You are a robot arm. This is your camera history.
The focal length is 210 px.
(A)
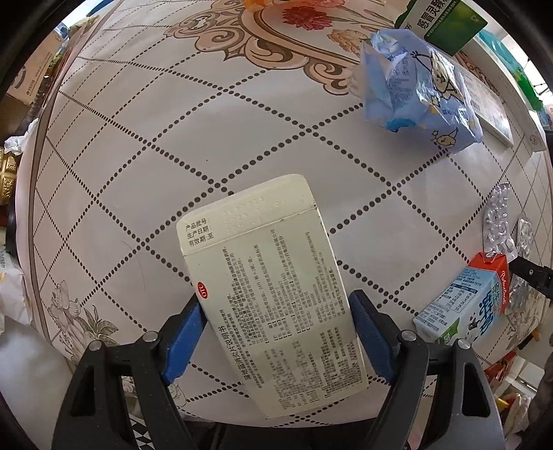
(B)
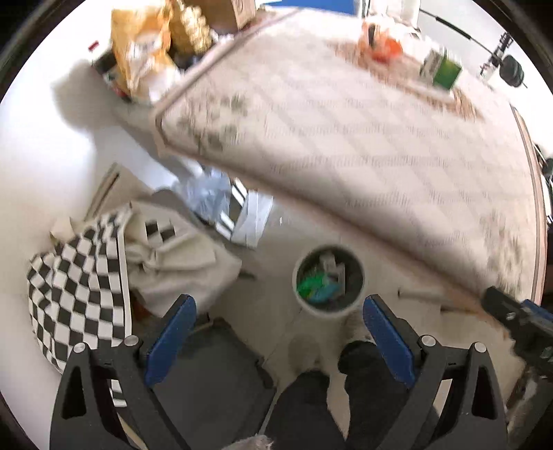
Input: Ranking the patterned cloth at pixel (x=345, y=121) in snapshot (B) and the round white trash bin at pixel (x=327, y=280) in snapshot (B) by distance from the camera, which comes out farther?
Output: the round white trash bin
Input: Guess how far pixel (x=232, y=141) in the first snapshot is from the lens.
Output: about 18.1 centimetres
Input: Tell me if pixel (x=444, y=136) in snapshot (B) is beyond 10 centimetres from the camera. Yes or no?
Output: yes
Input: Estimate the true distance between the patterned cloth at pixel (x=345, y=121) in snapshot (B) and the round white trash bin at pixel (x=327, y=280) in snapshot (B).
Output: about 59.3 centimetres
